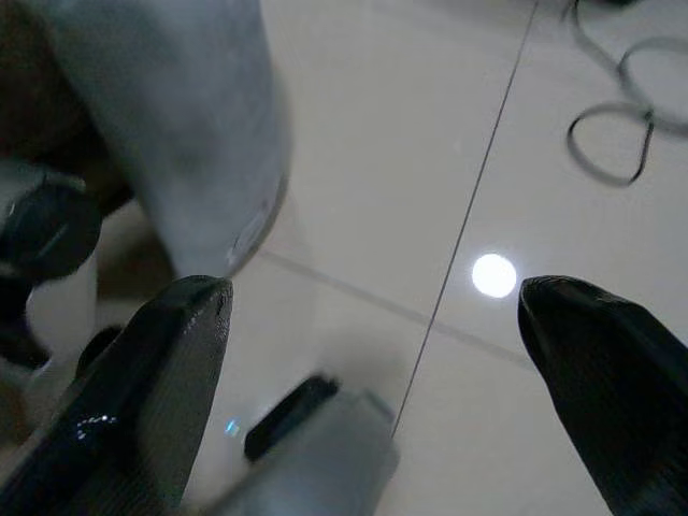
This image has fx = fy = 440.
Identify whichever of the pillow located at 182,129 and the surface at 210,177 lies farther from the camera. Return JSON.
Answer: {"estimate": "surface at 210,177"}
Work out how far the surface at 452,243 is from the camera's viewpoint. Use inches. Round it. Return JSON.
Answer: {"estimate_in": 27}
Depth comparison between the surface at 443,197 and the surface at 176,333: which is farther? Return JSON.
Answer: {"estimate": "surface at 443,197"}
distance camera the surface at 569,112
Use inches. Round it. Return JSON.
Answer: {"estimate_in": 31}
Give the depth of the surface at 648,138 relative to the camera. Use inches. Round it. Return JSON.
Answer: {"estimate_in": 30}
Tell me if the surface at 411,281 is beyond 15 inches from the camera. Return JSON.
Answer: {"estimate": true}
